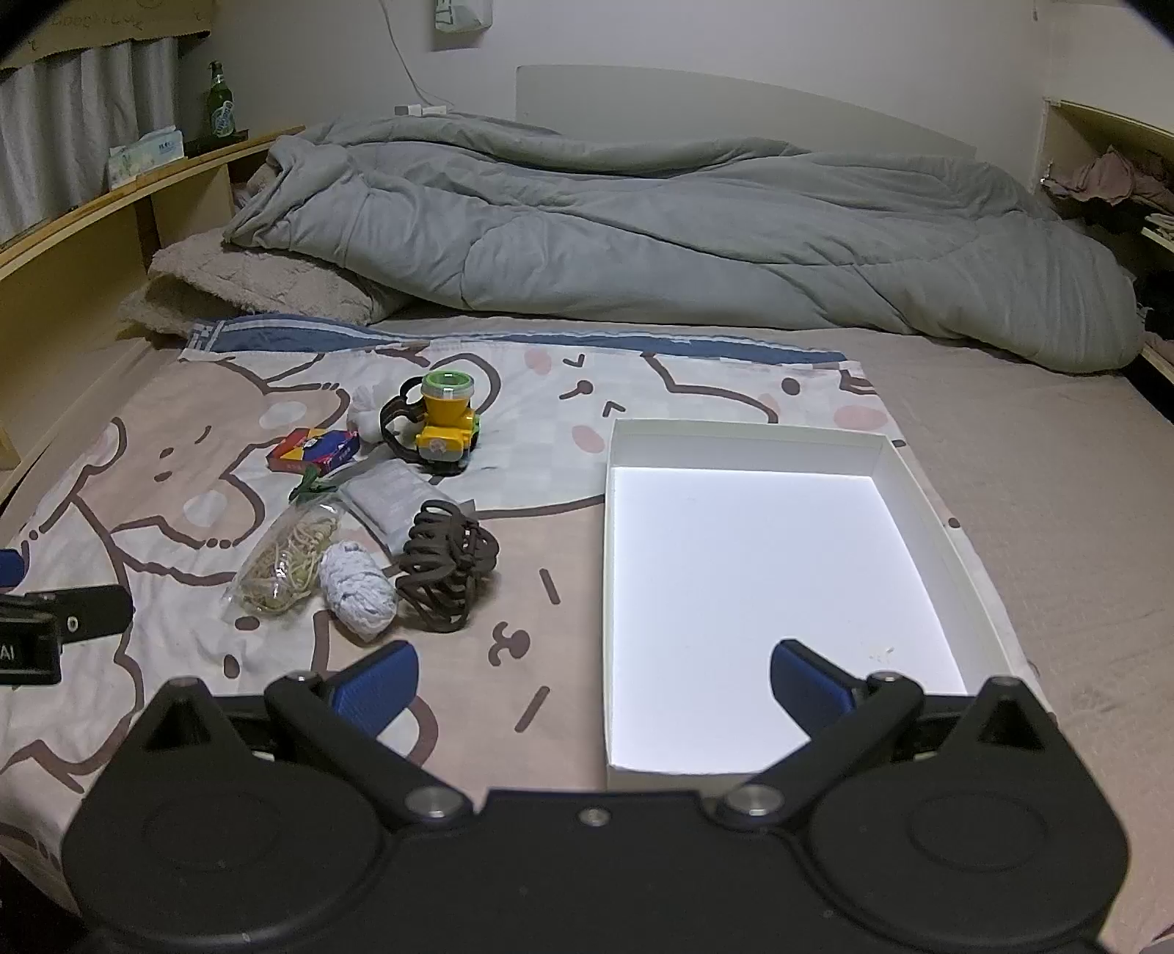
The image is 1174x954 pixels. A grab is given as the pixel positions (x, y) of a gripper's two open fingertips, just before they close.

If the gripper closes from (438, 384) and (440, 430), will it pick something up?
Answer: Yes

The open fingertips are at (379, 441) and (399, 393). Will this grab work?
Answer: No

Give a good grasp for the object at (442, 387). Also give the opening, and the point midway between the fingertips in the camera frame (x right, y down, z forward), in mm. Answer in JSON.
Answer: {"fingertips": [[412, 398], [490, 389]], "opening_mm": 79, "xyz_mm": [-148, -115, 521]}

